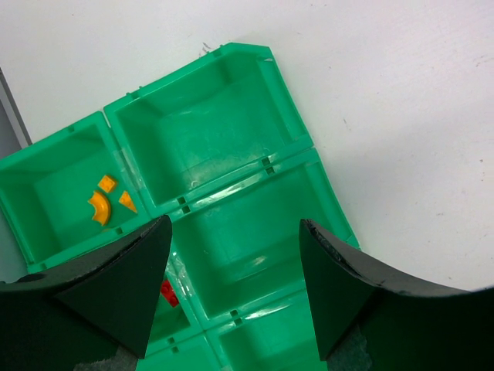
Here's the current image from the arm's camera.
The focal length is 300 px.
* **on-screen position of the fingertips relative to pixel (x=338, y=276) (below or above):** above
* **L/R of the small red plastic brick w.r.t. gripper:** left
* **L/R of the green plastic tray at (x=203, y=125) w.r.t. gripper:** left
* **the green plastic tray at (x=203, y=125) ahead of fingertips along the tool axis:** 0.21 m
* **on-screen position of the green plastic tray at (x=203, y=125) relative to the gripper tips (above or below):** above
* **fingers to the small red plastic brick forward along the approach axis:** 0.04 m
